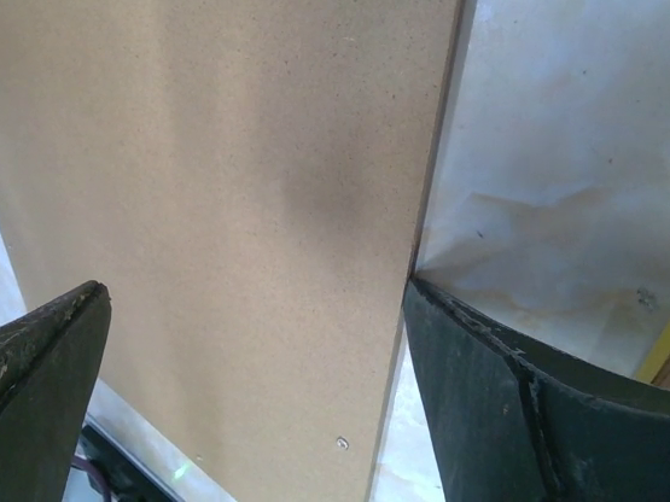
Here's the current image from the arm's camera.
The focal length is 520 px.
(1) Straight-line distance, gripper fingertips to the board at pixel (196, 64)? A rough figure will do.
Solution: approximately 7 centimetres
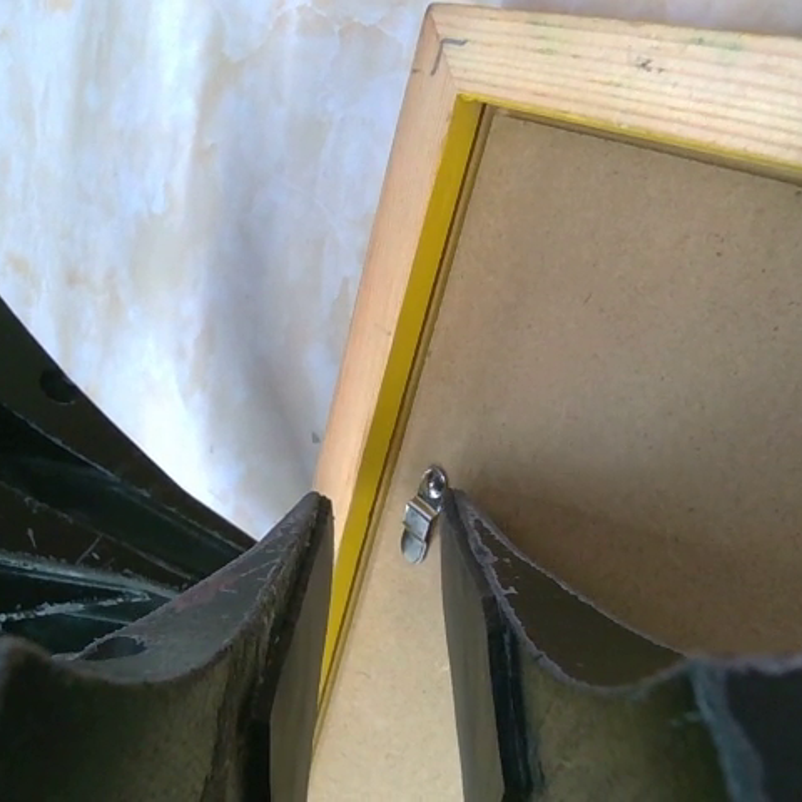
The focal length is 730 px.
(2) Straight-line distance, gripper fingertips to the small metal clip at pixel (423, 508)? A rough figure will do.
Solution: approximately 1 centimetre
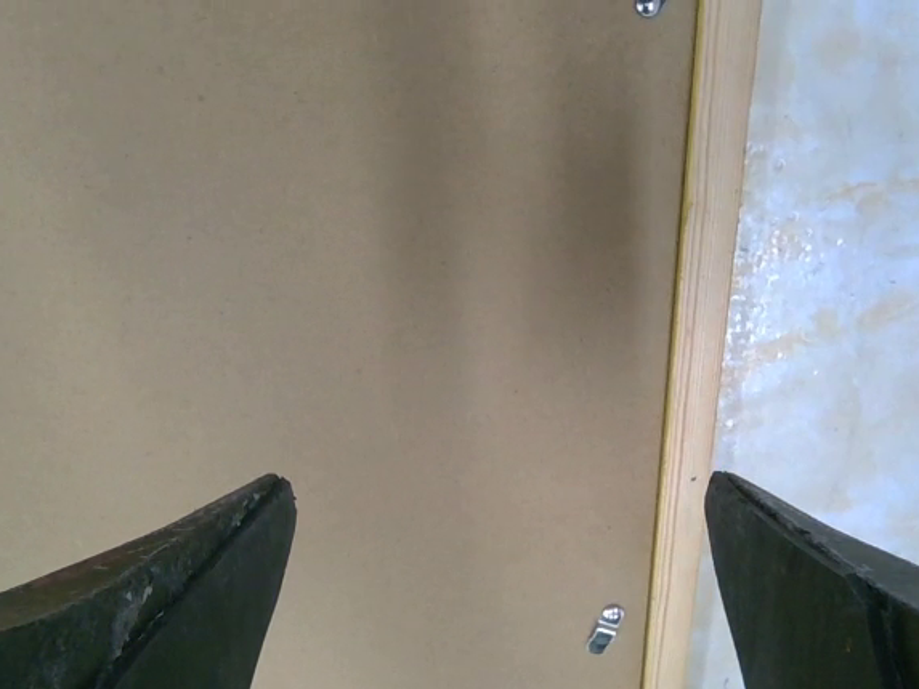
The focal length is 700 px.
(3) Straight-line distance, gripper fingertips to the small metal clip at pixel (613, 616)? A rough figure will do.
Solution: approximately 15 centimetres
